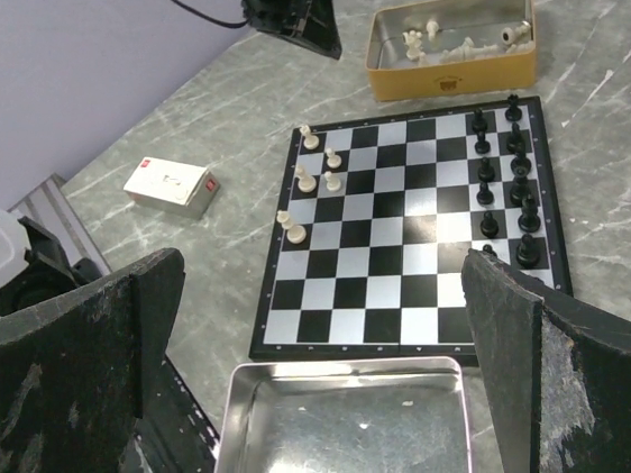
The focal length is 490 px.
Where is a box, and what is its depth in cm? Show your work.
Position in the image: (449, 75)
Opposite edges: (367, 54), (537, 36)
Apparent size = √((537 - 367)² + (54 - 36)²) = 171 px
Actual size ≈ 20.3 cm
Distance = focal length · actual size / apparent size = 490 · 20.3 / 171 = 58.2 cm
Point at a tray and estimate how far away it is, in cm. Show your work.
Position in the image: (348, 427)
Opposite edges: (225, 414), (468, 414)
Apparent size = 468 - 225 = 243 px
Actual size ≈ 20.1 cm
Distance = focal length · actual size / apparent size = 490 · 20.1 / 243 = 40.5 cm
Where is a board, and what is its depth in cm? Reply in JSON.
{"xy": [394, 238], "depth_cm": 47.1}
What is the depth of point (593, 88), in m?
0.519
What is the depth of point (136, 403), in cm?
11.7
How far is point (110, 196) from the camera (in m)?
0.660
